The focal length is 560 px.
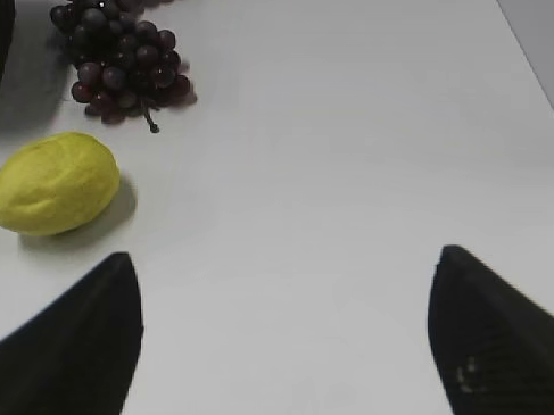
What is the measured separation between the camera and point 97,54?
1.466 feet

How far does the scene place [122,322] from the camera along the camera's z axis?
0.359 feet

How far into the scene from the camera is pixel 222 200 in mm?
405

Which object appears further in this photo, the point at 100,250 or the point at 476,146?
the point at 476,146

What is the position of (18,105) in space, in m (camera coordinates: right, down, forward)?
(-0.207, -0.083, 0.455)

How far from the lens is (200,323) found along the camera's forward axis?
1.160 ft

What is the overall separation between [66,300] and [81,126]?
1.224 ft

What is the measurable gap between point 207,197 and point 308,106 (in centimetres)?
12.1

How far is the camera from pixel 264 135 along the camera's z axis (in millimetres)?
441

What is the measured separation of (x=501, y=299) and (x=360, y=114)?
37.6 cm

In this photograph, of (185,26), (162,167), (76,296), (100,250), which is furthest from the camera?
(185,26)

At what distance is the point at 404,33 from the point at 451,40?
0.144 feet

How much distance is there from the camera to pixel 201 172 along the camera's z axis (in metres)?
0.420

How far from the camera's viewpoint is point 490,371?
92 millimetres

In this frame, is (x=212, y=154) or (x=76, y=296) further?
(x=212, y=154)

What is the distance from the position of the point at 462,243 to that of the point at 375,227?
61mm

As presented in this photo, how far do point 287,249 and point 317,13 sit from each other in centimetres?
26.5

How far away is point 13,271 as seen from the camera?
37.1cm

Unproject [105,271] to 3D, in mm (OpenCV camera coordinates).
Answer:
(-33, 12, 109)

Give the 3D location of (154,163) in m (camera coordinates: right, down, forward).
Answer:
(-0.093, -0.034, 0.424)

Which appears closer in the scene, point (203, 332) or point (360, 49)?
point (203, 332)

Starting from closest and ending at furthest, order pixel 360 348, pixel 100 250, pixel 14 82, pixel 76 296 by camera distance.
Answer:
pixel 76 296
pixel 360 348
pixel 100 250
pixel 14 82

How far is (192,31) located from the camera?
0.512 metres
